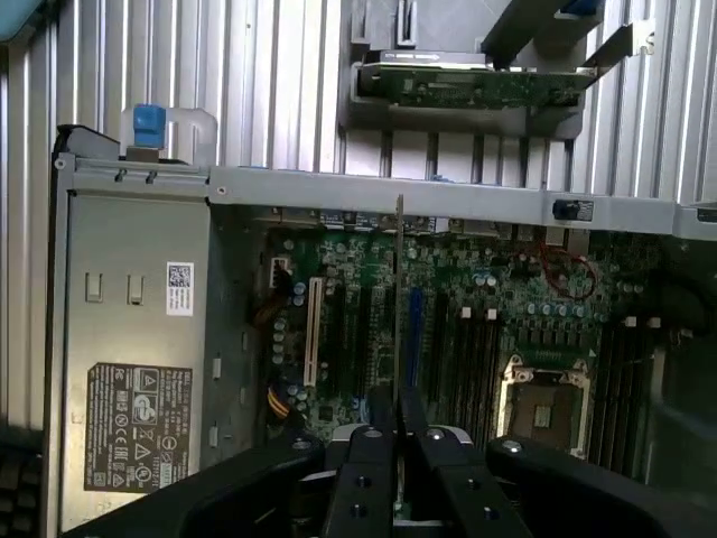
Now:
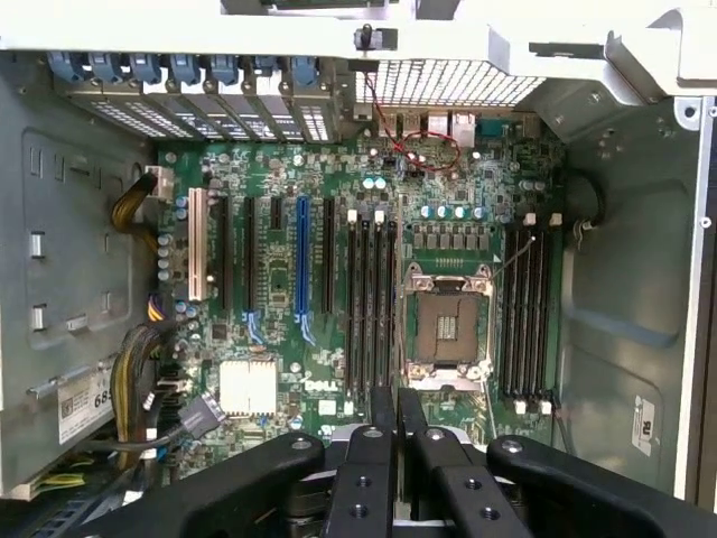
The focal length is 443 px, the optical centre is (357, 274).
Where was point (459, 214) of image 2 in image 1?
[562, 312]
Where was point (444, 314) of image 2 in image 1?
[540, 403]
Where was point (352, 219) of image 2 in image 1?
[466, 316]
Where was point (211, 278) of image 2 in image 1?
[325, 365]
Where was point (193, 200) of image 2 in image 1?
[313, 290]
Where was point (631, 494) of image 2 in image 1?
on the gripper
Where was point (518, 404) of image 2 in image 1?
hidden
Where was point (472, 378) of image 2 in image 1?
hidden
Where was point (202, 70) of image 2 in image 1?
hidden
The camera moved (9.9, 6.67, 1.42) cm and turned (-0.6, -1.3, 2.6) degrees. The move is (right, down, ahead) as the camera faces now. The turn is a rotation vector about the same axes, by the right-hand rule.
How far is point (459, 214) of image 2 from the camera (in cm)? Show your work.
Match in image 1: (562, 312)
Lens distortion: small
Corrected for the turn = (562, 312) rotated by (0.6, 1.3, -2.6) degrees = (576, 298)
Shift in x = 576 - 459 = 117 px
Pixels from centre = 576 - 357 = 219 px
Depth = (focal length * move right - pixels from centre * move ahead) / shift = (443 * 9.9 - 219 * 1.42) / 117 = (4385.7 - 310.98) / 117 = 4074.72 / 117 = 34.8 cm
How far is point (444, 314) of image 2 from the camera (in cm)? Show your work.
Match in image 1: (540, 403)
Lens distortion: small
Corrected for the turn = (540, 403) rotated by (0.6, 1.3, -2.6) degrees = (557, 391)
Shift in x = 557 - 444 = 113 px
Pixels from centre = 557 - 357 = 200 px
Depth = (focal length * move right - pixels from centre * move ahead) / shift = (443 * 9.9 - 200 * 1.42) / 113 = (4385.7 - 284) / 113 = 4101.7 / 113 = 36.3 cm
